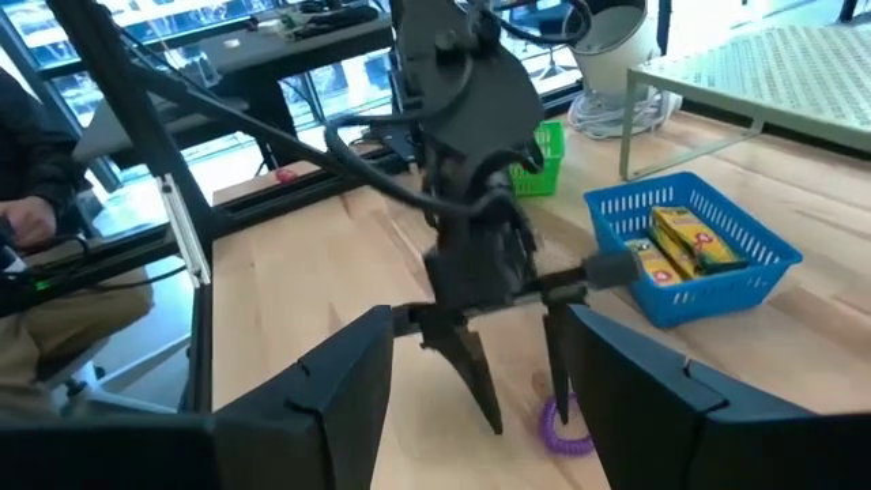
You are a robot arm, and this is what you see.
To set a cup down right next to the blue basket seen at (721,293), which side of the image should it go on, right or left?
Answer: Right
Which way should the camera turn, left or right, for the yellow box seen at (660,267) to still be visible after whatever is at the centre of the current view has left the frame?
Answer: Right
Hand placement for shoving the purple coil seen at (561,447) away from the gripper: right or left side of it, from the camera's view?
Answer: Left
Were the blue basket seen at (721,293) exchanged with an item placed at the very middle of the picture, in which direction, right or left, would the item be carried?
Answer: Right
